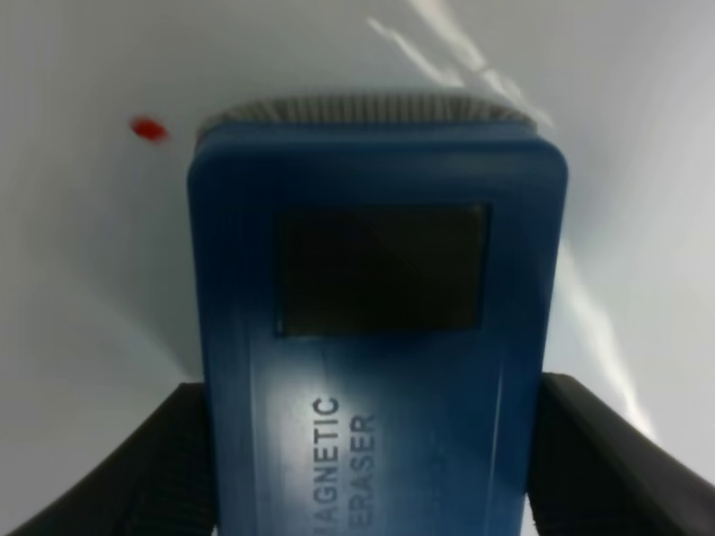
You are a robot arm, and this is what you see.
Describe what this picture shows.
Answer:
A close-up shows a dark blue magnetic eraser between two black gripper fingers, in front of a shiny whitish surface with a small red mark on it.
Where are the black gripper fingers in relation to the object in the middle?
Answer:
They are on either side of it, one at the left and one at the right.
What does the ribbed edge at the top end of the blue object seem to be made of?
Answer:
It looks like felt or a similar soft fabric.
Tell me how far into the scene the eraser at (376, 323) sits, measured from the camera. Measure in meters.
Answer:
It's about 0.103 m away.
